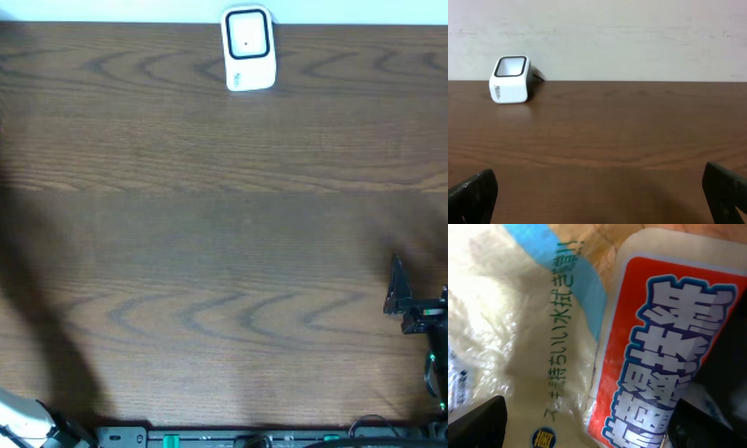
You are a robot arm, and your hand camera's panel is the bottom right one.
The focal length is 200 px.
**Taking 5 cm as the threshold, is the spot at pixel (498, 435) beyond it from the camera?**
yes

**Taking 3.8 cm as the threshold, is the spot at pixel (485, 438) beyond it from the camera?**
yes

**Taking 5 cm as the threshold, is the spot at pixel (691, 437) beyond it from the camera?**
yes

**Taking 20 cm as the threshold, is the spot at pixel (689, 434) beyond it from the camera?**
no

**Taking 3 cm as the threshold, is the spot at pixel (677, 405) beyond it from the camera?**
yes

